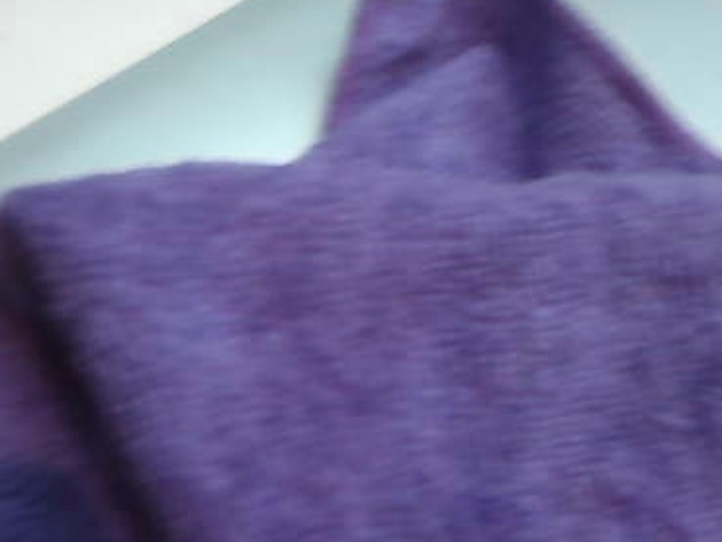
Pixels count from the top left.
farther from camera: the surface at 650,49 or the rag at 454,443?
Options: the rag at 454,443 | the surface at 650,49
the surface at 650,49
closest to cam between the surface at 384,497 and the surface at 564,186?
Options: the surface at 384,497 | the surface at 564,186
the surface at 384,497
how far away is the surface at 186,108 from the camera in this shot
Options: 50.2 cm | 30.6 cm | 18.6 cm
18.6 cm
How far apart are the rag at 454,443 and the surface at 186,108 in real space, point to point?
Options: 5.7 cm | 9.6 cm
9.6 cm
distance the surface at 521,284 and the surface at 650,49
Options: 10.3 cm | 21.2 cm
10.3 cm
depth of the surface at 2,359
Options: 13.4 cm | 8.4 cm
13.4 cm
